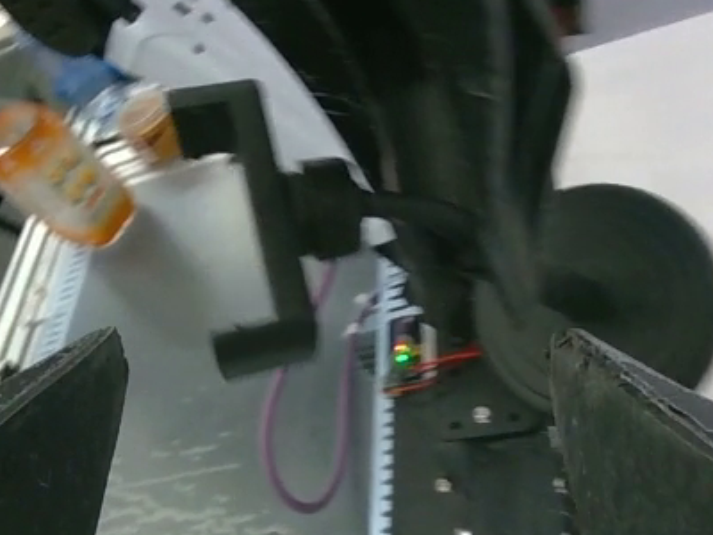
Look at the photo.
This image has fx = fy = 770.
Q: which of the surface at column 432, row 266 and the surface at column 678, row 25 does the camera see from farther away
A: The surface at column 678, row 25.
Q: Quick one: depth of the surface at column 446, row 480?
A: 506 mm.
Q: Is it the surface at column 437, row 484 or the surface at column 662, row 88 that's closer to the camera?
A: The surface at column 437, row 484.
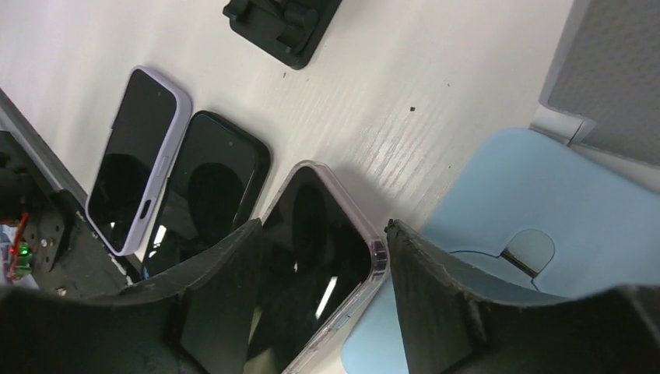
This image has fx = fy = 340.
Q: which of the surface at column 20, row 138 and the surface at column 274, row 242 does the camera see from farther away
A: The surface at column 20, row 138.
Q: Quick one: depth of the surface at column 226, row 40?
A: 236 mm.
Q: Is it the surface at column 612, row 82 or the surface at column 109, row 220 that's closer to the camera?
A: The surface at column 612, row 82.
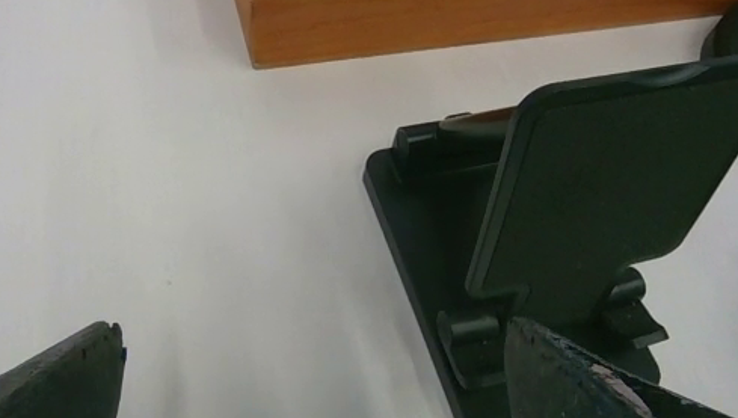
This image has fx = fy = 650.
Q: Quick one: depth of the surface at column 400, row 118?
A: 274 mm.
Q: Is it the surface at column 435, row 361 or the surface at column 296, row 112 that's closer to the camera?
A: The surface at column 435, row 361.
